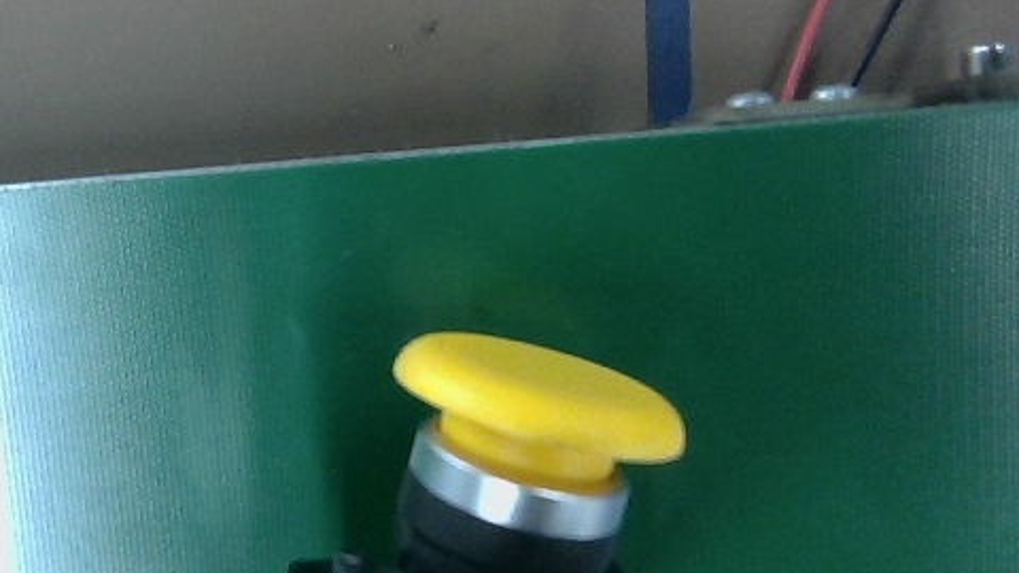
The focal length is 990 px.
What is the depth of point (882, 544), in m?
0.169
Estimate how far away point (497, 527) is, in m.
0.138
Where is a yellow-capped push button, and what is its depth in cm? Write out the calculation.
Location: (540, 419)
Endpoints: (397, 379), (678, 455)
Span in pixels = √((678 - 397)² + (455 - 379)²) = 291 px
Actual span ≈ 4.4 cm
Distance = focal length × actual span / span in pixels = 990 × 4.4 / 291 = 15.0 cm
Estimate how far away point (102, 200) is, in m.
0.165
